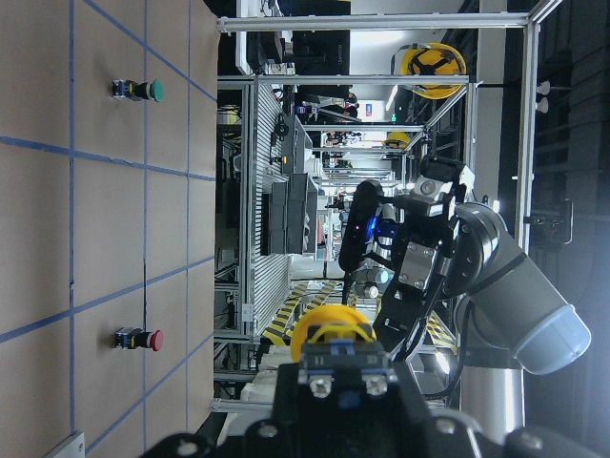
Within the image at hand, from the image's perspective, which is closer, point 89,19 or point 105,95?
point 89,19

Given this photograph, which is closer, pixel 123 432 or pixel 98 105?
pixel 98 105

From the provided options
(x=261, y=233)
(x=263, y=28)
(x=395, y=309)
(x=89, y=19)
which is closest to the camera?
(x=395, y=309)

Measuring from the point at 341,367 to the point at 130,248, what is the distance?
2.671 feet

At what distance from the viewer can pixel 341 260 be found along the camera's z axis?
38.5 centimetres

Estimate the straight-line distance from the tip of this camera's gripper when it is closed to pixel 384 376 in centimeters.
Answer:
2.7

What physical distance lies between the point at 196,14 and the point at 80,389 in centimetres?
95.5

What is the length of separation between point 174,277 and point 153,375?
236 mm

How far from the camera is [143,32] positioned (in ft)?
2.90

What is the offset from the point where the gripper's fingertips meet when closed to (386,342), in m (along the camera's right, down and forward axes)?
(0.042, 0.021, 0.146)

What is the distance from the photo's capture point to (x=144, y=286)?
93.9cm

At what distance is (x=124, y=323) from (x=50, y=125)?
1.331ft

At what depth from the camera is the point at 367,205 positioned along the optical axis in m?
0.37

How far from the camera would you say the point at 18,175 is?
0.56m

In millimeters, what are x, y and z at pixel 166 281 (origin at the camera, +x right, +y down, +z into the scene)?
(-341, 126, 1051)

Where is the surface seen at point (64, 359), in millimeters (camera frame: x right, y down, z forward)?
(-376, 201, 675)

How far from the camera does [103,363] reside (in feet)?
2.58

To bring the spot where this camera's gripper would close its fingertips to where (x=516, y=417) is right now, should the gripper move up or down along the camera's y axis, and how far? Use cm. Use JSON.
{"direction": "down", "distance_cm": 13.9}

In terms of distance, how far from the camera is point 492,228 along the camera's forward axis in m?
0.42

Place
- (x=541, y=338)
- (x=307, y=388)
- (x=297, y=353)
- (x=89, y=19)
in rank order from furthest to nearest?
1. (x=89, y=19)
2. (x=541, y=338)
3. (x=297, y=353)
4. (x=307, y=388)

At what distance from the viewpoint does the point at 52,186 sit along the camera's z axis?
2.076 feet

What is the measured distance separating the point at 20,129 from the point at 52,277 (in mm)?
213

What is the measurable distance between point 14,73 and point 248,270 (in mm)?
1241

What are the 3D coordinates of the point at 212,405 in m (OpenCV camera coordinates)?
(-0.306, 0.556, 1.387)

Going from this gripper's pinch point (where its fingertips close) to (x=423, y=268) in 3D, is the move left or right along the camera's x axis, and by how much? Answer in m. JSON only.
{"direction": "right", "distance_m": 0.069}

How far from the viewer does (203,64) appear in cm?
124.9

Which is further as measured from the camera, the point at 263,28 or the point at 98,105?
the point at 263,28
